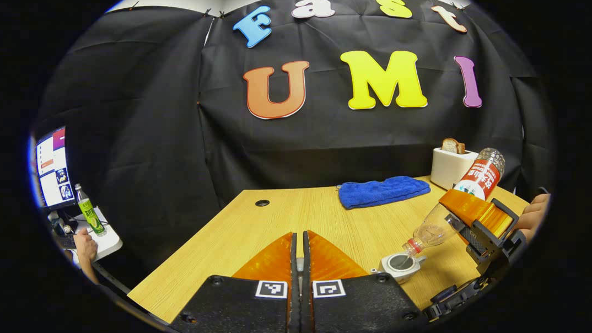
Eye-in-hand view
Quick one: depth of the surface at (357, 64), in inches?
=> 22.9 inches
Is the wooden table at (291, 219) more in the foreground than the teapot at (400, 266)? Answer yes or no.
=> no
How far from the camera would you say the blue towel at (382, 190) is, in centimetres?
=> 56.6 centimetres
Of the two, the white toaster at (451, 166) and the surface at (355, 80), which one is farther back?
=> the surface at (355, 80)
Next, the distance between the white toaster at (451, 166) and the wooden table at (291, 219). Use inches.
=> 23.4 inches
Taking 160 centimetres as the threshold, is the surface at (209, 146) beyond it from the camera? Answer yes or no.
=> no
